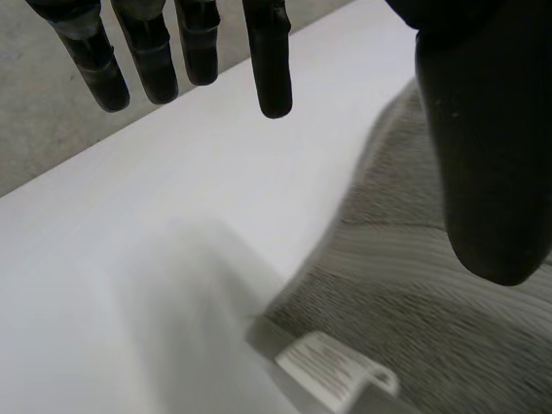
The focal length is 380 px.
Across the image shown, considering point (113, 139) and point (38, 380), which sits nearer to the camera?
point (38, 380)

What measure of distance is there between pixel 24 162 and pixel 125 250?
32.9cm

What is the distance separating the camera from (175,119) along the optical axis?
57.2cm

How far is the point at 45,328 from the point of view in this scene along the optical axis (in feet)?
1.00

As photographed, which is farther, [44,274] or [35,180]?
[35,180]

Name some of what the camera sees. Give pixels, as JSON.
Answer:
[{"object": "label", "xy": [336, 370]}]

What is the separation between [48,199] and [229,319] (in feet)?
1.22

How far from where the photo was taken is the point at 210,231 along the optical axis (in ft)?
1.09

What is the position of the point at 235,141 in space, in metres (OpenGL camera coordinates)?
(-0.049, 0.077, -0.453)

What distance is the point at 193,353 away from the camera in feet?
0.79

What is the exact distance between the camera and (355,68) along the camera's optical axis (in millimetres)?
512

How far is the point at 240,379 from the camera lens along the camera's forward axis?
219mm

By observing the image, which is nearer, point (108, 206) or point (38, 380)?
point (38, 380)

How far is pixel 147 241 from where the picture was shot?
35.1 cm

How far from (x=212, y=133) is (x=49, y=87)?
0.26 metres

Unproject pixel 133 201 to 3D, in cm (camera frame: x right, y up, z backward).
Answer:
(-15.6, 0.6, -41.8)

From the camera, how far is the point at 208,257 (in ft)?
1.00

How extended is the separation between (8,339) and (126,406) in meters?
0.15
